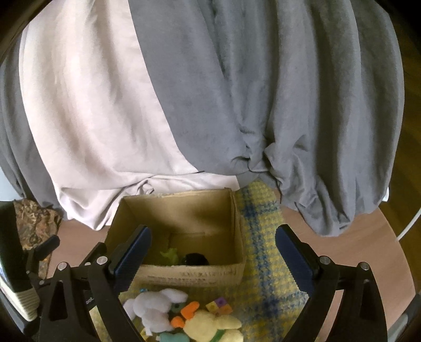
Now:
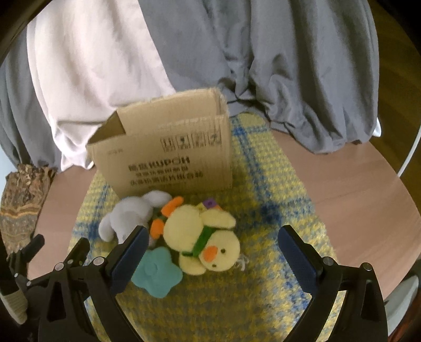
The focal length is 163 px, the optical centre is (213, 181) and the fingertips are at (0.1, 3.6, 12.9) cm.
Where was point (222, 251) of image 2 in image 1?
out of view
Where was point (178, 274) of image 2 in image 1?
out of view
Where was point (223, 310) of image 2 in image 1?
out of view
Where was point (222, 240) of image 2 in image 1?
[230, 339]
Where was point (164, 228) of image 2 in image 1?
[184, 326]
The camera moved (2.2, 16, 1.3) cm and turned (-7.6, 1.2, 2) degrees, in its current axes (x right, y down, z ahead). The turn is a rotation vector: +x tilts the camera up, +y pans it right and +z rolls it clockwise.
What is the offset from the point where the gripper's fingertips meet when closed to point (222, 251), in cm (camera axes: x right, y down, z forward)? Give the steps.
In image 1: out of view, so can't triangulate
Depth by eye ≈ 18.2 cm
Right of the camera ≈ 1.1 cm
Down from the camera ≈ 8.5 cm
Offset = (right, down, depth) - fingertips = (1.1, 8.5, 18.2) - (0.1, 3.6, 12.9) = (1.0, 4.9, 5.3) cm
If I closed now, would that point be between the fingertips? no
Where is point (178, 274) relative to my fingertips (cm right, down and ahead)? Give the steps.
In image 1: out of view, so can't triangulate
Depth by eye ≈ 19.0 cm
Right of the camera ≈ -4.7 cm
Down from the camera ≈ 12.6 cm
Offset = (right, down, depth) - fingertips = (-4.7, 12.6, 19.0) - (0.1, 3.6, 12.9) = (-4.8, 9.0, 6.1) cm
If I closed now, would that point be between the fingertips? no
